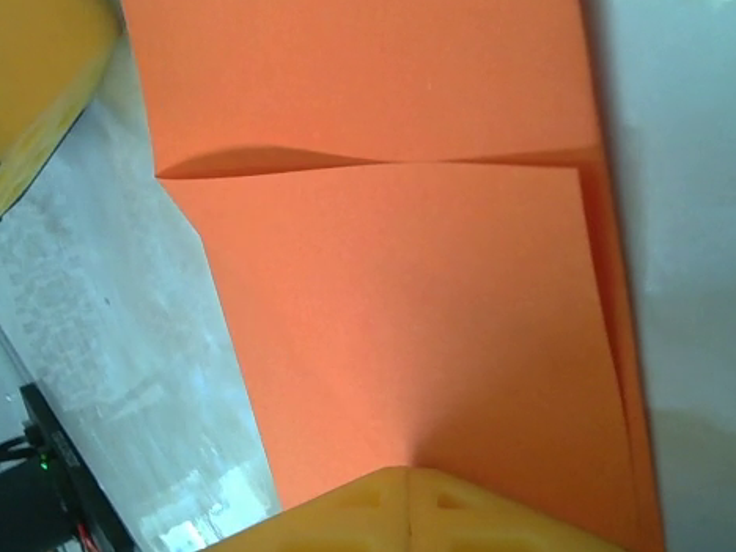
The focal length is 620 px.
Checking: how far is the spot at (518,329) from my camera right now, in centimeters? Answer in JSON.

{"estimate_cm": 6.6}

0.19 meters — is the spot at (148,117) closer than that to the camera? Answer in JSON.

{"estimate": true}

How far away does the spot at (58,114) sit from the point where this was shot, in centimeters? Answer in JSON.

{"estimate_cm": 11.7}

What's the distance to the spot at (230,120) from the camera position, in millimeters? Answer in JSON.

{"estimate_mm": 100}

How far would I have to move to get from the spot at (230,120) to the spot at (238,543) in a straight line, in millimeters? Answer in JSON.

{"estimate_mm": 63}

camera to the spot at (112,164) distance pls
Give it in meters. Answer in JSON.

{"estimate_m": 0.159}

